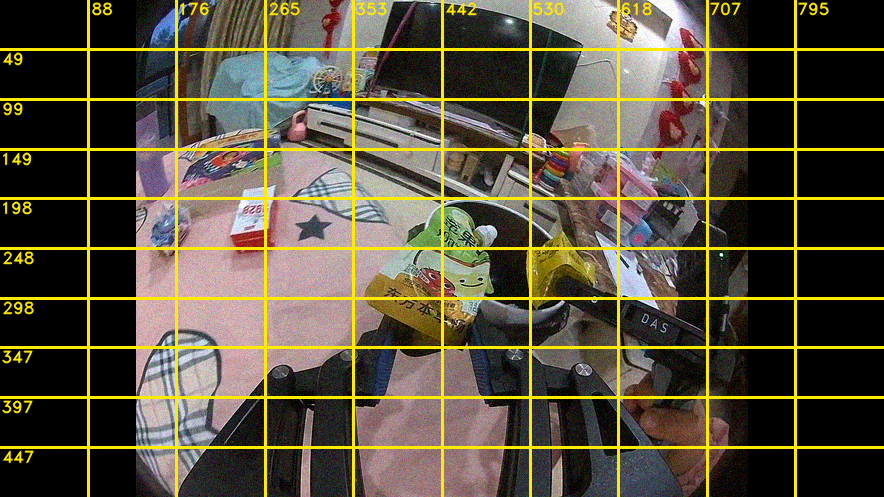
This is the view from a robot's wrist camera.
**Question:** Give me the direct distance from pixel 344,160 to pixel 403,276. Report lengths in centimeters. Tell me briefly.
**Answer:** About 153.9 cm apart.

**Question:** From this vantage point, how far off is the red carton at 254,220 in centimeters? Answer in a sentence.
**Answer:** That's 19.6 cm.

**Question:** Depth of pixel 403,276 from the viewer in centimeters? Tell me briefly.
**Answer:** Close to 10.0 cm.

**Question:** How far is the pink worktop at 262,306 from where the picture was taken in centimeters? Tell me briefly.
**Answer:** 16.5 cm or so.

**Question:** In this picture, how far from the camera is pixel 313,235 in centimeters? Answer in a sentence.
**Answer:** It's roughly 24.0 cm from the lens.

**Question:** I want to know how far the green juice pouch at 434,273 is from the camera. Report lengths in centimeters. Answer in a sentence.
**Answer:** I'd estimate 10.5 cm.

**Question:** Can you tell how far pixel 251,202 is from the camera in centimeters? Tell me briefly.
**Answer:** Roughly 20.9 cm from the viewpoint.

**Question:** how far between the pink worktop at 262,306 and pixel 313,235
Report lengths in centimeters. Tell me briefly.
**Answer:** Just about 10.1 cm.

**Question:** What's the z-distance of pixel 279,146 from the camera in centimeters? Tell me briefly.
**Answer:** 29.2 cm from the camera.

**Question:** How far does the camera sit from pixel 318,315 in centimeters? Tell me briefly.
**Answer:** Roughly 17.9 cm from the viewpoint.

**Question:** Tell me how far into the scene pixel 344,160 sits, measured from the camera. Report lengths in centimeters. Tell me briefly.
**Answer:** Estimated at 139.6 cm.

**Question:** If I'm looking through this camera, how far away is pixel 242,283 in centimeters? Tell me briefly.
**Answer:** Depth: 17.1 cm.

